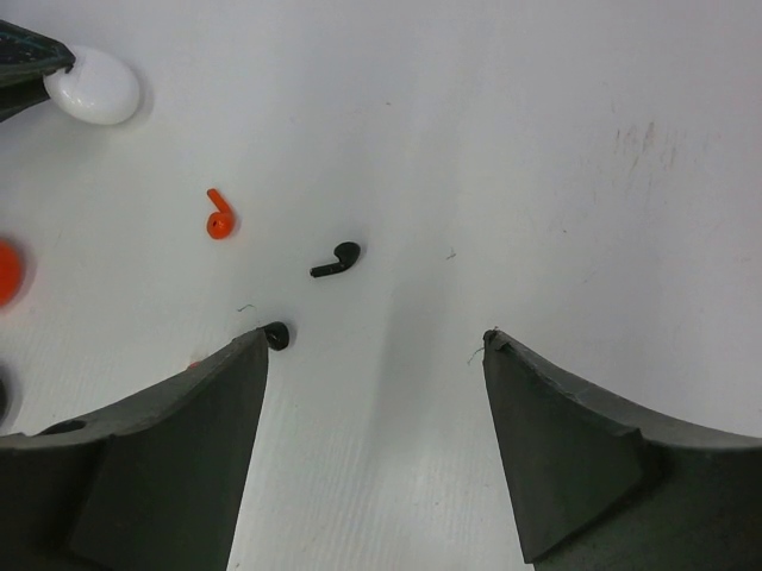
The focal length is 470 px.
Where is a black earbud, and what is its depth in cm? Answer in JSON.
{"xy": [348, 252], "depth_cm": 26.6}
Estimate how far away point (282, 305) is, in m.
0.27
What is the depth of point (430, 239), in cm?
28.0
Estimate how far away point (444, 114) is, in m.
0.30
